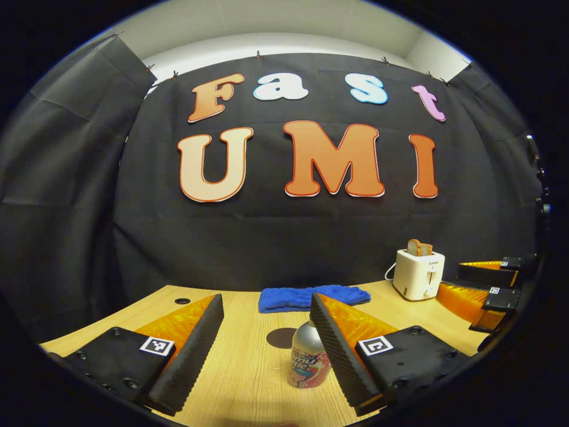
Q1. How much distance separates the camera from the dark round coaster near 281,338?
A1. 34.7 cm

Q2. Measure how far the white toaster near 419,274 and the dark round coaster near 281,338 are from each other.
A2. 44.3 cm

Q3. Does point 173,252 fall at a range of less than 30 cm from the camera?
A3. no

Q4. Next: the white toaster near 419,274 or point 222,122, which is closer to the camera?
A4. the white toaster near 419,274

Q5. Is point 340,352 in front of point 322,118, as seen from the camera?
A5. yes

Q6. What depth would a depth sensor at the camera report for point 257,199?
A6. 61.7 cm

